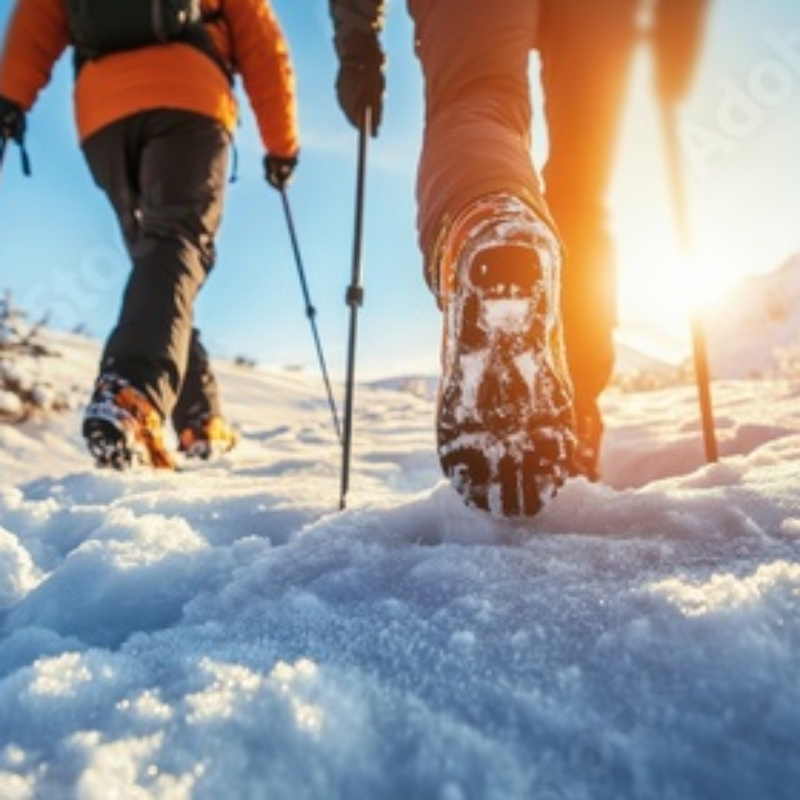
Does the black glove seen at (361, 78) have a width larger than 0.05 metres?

Yes

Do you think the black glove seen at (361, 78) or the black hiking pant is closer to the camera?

The black glove

